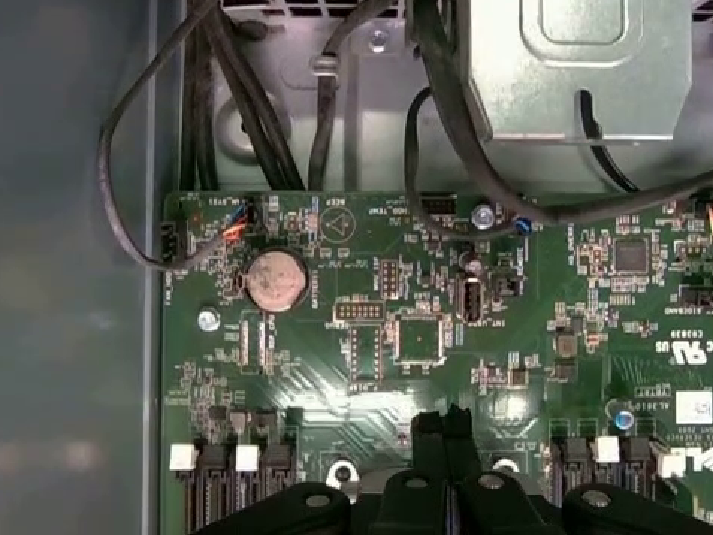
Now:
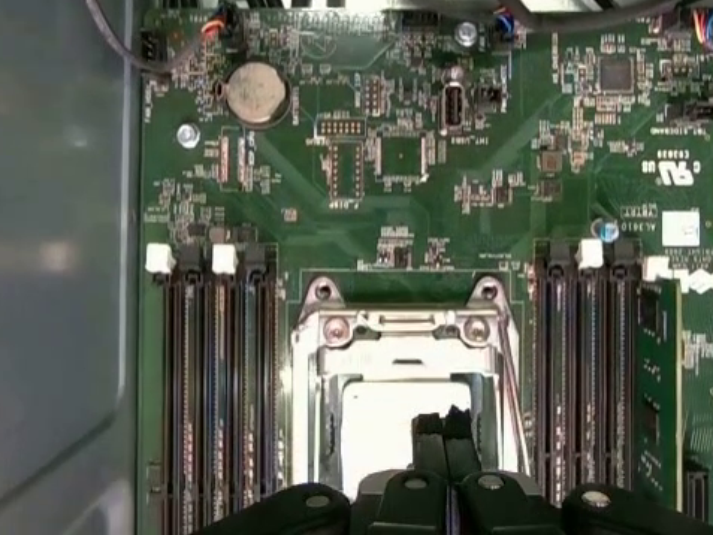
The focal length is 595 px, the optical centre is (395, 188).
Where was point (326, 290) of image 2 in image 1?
[346, 471]
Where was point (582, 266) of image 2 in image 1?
[598, 460]
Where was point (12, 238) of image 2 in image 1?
[45, 501]
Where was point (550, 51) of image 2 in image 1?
[566, 233]
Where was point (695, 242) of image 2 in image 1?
[708, 421]
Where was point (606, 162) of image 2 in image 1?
[620, 342]
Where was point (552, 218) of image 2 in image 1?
[567, 399]
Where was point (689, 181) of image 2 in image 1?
[702, 360]
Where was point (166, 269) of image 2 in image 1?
[189, 467]
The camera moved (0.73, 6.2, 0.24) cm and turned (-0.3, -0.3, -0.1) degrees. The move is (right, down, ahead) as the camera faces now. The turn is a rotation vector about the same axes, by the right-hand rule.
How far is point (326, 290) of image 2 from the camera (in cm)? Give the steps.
Match in image 1: (346, 471)
Lens distortion: small
With the camera's turn undone = (346, 471) rotated by (0.3, 0.3, 0.1) degrees = (349, 467)
Disparity in y = 467 - 290 = 177 px
Pixels from centre = 467 - 188 = 279 px
Depth = (focal length × move down - pixels from centre × move ahead) / disparity = (595 × 6.2 - 279 × 0.24) / 177 = (3689 - 66.96) / 177 = 3622.04 / 177 = 20.5 cm
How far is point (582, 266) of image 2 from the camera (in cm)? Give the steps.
Match in image 1: (598, 460)
Lens distortion: small
With the camera's turn undone = (598, 460) rotated by (0.3, 0.3, 0.1) degrees = (601, 457)
Disparity in y = 457 - 266 = 191 px
Pixels from centre = 457 - 188 = 269 px
Depth = (focal length × move down - pixels from centre × move ahead) / disparity = (595 × 6.2 - 269 × 0.24) / 191 = (3689 - 64.56) / 191 = 3624.44 / 191 = 19.0 cm
